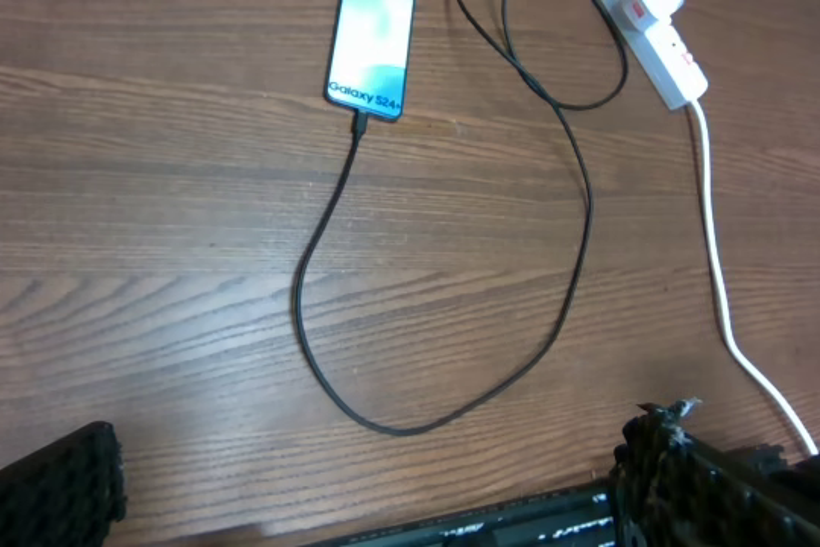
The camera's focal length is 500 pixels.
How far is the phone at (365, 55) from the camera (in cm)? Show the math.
True span ≈ 7.2 cm
Edge pixels: (333, 52), (405, 60)
Span in the image = √((405 - 333)² + (60 - 52)²) = 72 px
Depth = focal length · true span / span in the image = 500 · 7.2 / 72 = 50.0 cm
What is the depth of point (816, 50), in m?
0.768
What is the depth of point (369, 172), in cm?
44.7
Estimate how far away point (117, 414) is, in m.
0.340
